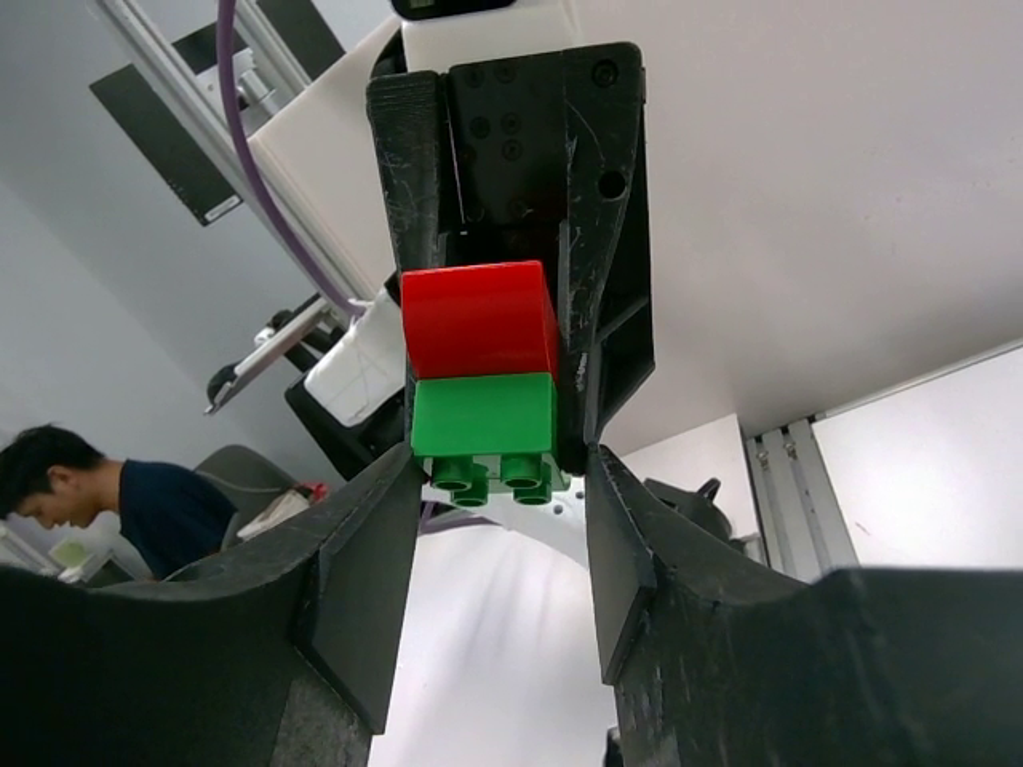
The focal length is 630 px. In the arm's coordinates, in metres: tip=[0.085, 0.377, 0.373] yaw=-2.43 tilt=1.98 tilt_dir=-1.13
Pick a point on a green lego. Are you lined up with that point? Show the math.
Green lego: at (485, 435)
Where the gripper would land if it went straight down: (500, 459)
Offset right in the image ≈ 0.003 m
Offset up in the image ≈ -0.008 m, ignoring height (the point only appears above the landing spot because of the viewpoint)
Image right, in the arm's axes = (cos(yaw), sin(yaw)) = (cos(-2.43), sin(-2.43)) = (-0.757, -0.653)
Image up, in the arm's axes = (-sin(yaw), cos(yaw)) = (0.653, -0.757)
Move = offset right * image right + offset up * image up = 0.003 * (-0.757, -0.653) + (-0.008) * (0.653, -0.757) = (-0.007, 0.004) m
New position = tip + move = (0.085, 0.377) + (-0.007, 0.004) = (0.078, 0.381) m
Distance to move = sqrt((-0.007)^2 + 0.004^2) = 0.008 m
Lined up (within 0.02 m)? 0.008 < 0.02, so yes
